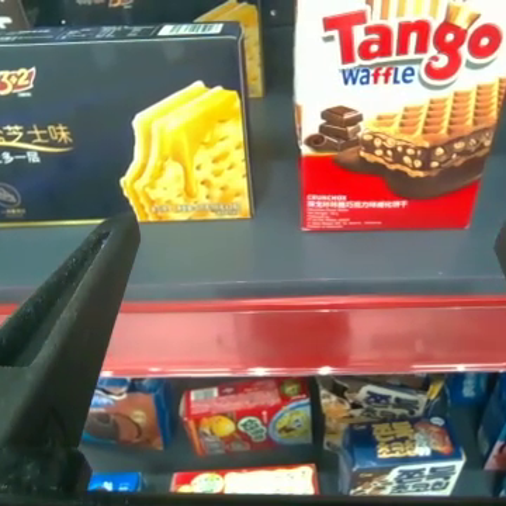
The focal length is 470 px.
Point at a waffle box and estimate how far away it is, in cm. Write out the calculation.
Location: (404, 61)
Edges: (295, 115), (498, 115)
Size in pixels = 498 - 295 = 203 px
Actual size ≈ 9.9 cm
Depth = focal length × actual size / size in pixels = 470 × 9.9 / 203 = 22.9 cm
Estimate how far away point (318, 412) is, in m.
0.56
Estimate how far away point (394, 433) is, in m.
0.44
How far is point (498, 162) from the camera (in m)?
0.33
